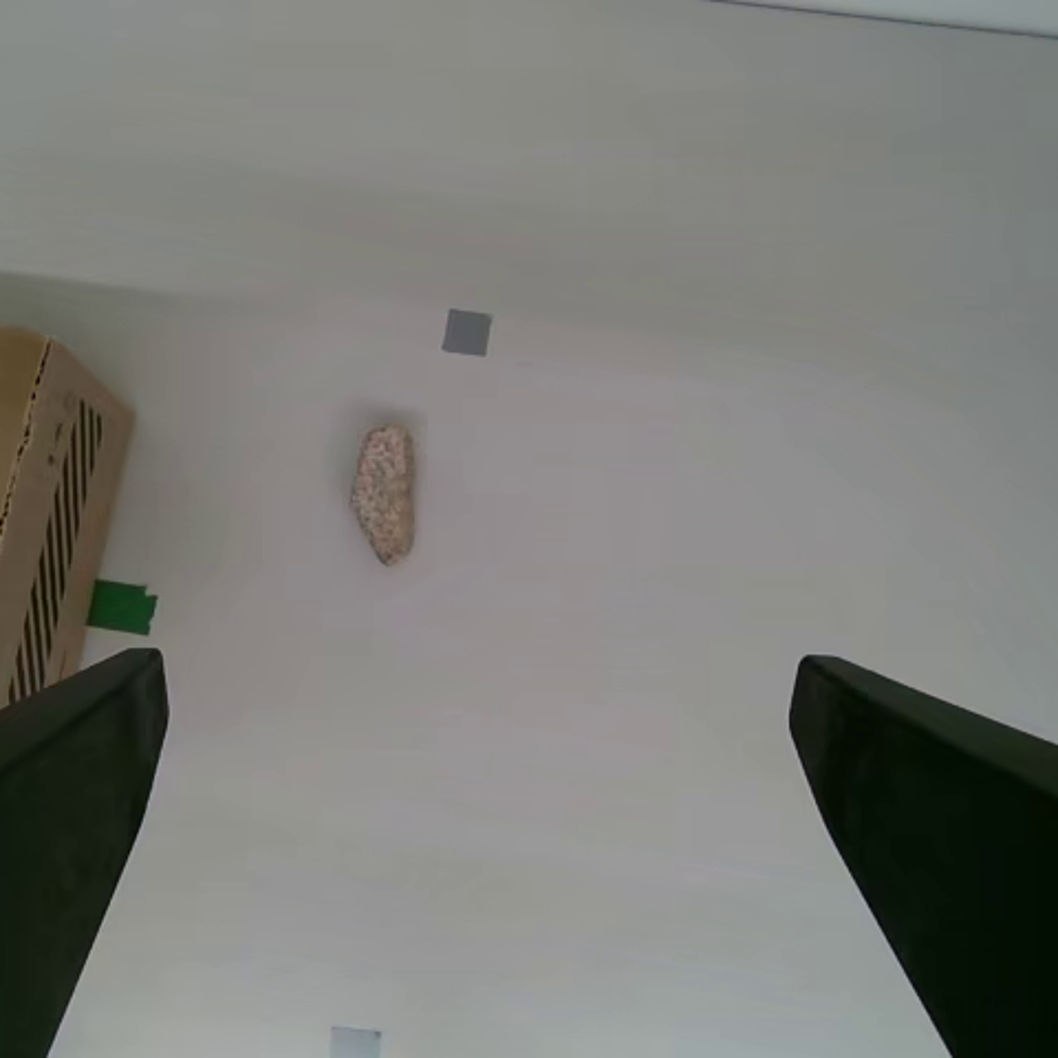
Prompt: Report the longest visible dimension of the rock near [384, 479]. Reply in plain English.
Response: It comes to about 71mm.

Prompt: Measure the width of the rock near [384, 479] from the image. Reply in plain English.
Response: I'd say 31mm.

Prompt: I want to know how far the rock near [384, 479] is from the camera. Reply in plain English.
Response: The camera is 448mm from the rock near [384, 479].

